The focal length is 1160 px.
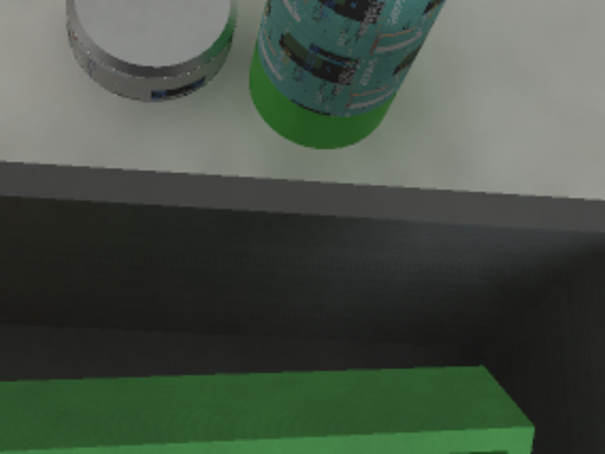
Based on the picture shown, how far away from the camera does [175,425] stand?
0.319 metres

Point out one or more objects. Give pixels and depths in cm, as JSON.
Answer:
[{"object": "can", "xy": [150, 15], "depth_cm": 56.4}]

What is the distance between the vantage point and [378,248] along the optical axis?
0.430 m

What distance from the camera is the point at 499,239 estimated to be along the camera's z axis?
16.55 inches

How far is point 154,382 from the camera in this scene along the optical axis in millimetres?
341

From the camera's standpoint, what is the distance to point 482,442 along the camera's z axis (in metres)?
0.334
